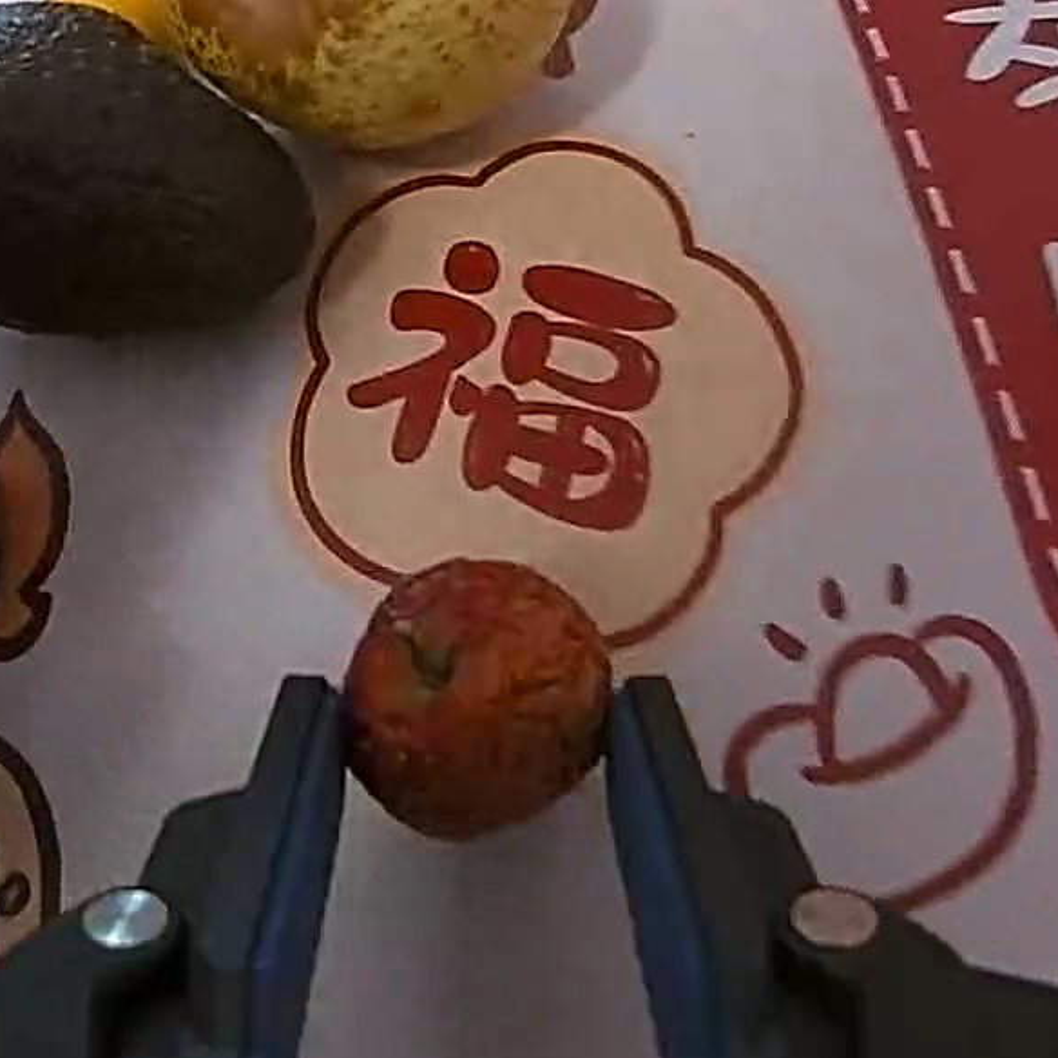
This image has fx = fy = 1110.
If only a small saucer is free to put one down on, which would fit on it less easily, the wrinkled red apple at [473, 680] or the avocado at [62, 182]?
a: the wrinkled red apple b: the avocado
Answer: b
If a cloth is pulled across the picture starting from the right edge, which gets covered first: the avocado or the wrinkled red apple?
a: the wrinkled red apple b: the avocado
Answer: a
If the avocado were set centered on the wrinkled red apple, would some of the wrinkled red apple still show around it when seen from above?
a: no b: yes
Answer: a
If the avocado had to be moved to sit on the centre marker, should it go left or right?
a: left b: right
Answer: b
